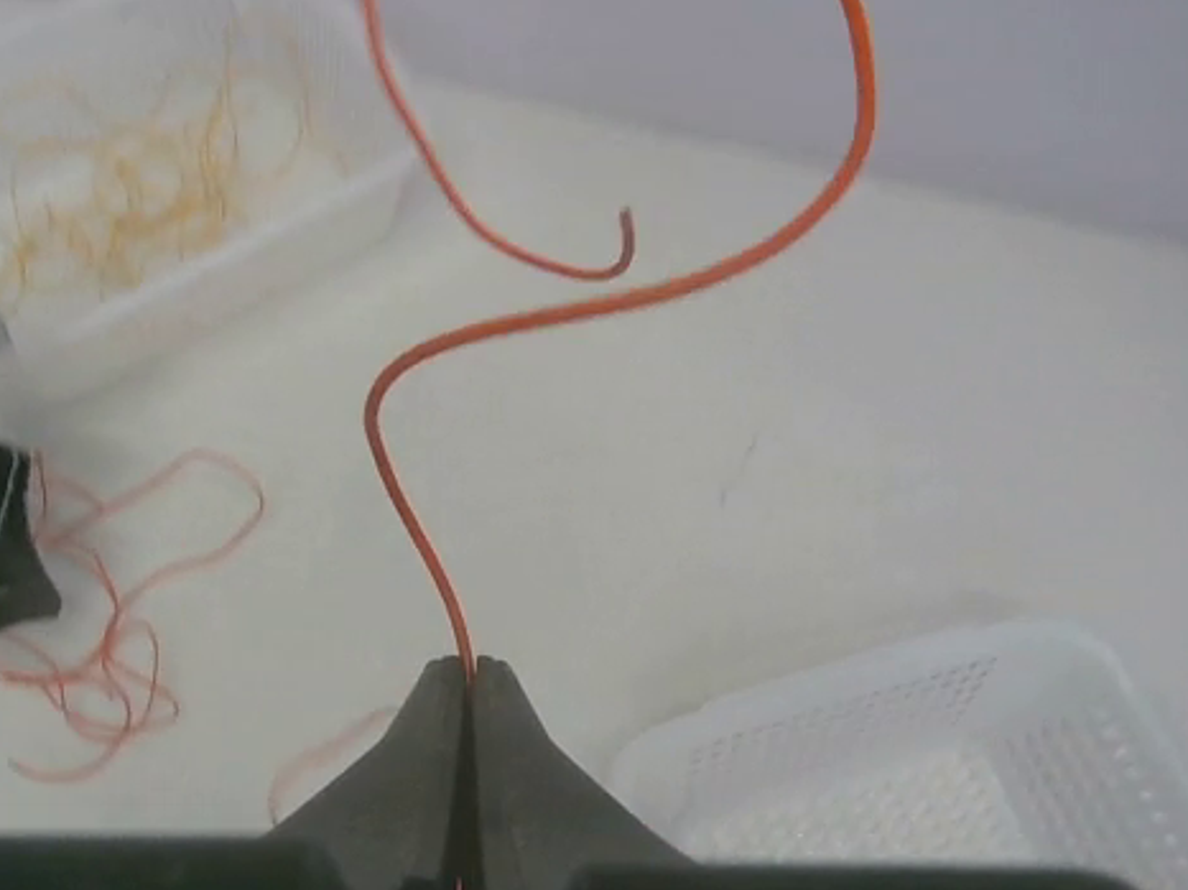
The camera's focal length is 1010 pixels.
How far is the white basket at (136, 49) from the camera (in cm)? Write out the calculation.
Physical size ~ 25.1 cm
Edge pixels: (59, 5), (223, 320)
Apparent size = sqrt((223 - 59)**2 + (320 - 5)**2) = 355 px
Depth = focal length * physical size / apparent size = 1010 * 25.1 / 355 = 71.4 cm
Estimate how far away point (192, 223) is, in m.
0.735
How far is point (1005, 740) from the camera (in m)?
0.561
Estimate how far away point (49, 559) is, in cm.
63.8
